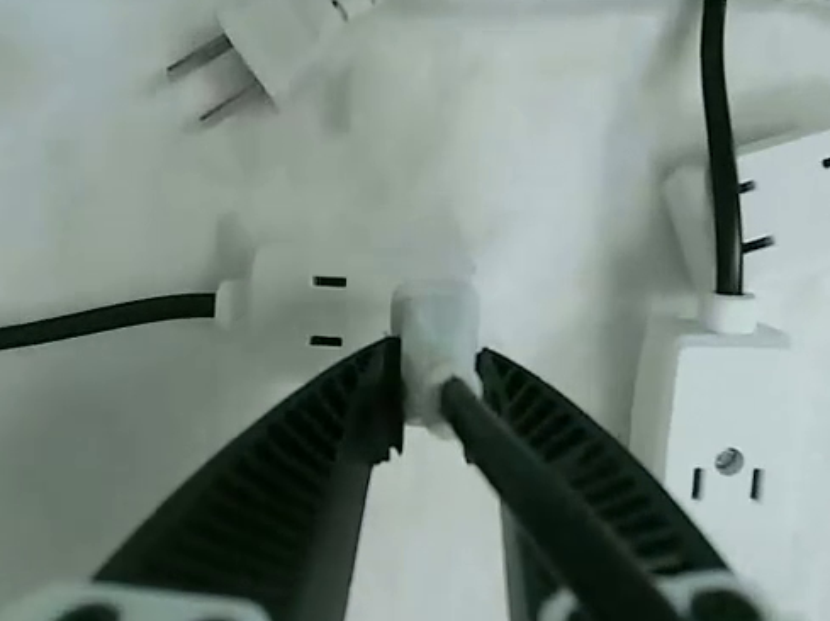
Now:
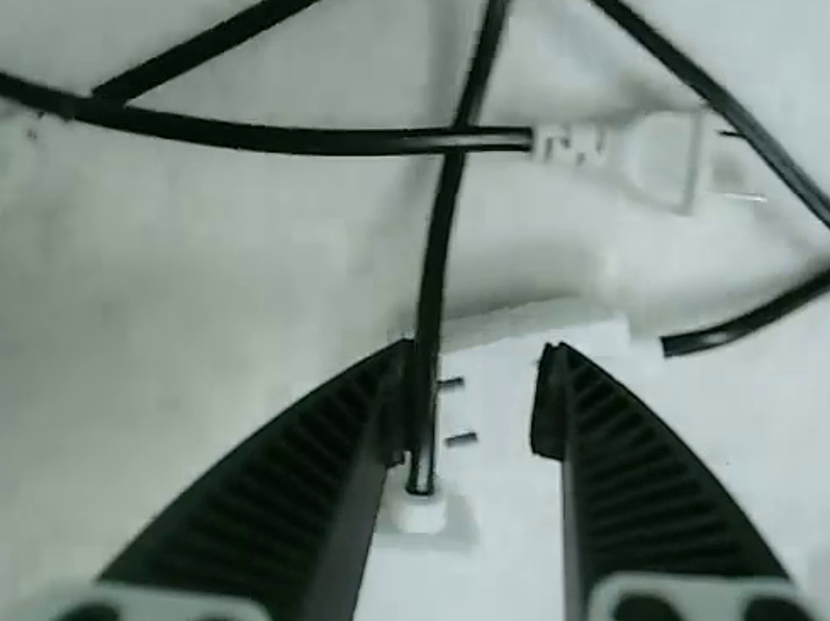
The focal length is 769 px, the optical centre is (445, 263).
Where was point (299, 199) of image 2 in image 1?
[567, 50]
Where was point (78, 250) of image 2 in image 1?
[374, 105]
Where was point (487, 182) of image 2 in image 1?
[741, 24]
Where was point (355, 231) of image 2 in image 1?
[620, 77]
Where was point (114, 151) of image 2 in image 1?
[404, 16]
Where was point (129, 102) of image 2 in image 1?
out of view
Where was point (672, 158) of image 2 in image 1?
out of view
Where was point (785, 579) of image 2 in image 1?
on the gripper
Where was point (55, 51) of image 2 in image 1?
out of view
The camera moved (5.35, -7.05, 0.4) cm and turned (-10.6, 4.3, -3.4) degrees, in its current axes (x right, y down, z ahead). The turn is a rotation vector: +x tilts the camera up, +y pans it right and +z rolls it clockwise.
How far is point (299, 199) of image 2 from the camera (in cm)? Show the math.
Match in image 1: (567, 50)
Lens distortion: small
Without the rotation = (567, 50) rotated by (10.6, -4.3, 3.4) degrees = (532, -104)
Parallax in y = -104 - 199 = -303 px
Pixels from centre = -104 - 263 = -367 px
Depth = (focal length * move down - pixels from centre * move ahead) / parallax = (769 * (-7.05) - (-367) * 0.4) / (-303) = (-5421.45 - (-146.8)) / (-303) = -5274.65 / (-303) = 17.4 cm
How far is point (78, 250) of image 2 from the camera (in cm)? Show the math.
Match in image 1: (374, 105)
Lens distortion: small
Without the rotation = (374, 105) rotated by (10.6, -4.3, 3.4) degrees = (324, -59)
Parallax in y = -59 - 250 = -309 px
Pixels from centre = -59 - 263 = -322 px
Depth = (focal length * move down - pixels from centre * move ahead) / parallax = (769 * (-7.05) - (-322) * 0.4) / (-309) = (-5421.45 - (-128.8)) / (-309) = -5292.65 / (-309) = 17.1 cm
